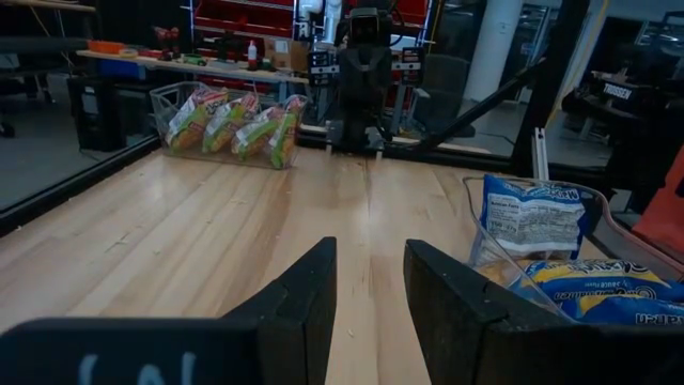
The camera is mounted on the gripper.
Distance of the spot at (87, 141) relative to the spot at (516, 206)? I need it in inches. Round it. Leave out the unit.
127
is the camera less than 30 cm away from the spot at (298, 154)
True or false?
False
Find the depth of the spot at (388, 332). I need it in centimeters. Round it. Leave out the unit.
30
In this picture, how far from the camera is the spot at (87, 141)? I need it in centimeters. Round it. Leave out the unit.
268
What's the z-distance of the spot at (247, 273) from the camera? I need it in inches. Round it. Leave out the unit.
14
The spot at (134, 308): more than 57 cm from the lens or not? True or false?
False
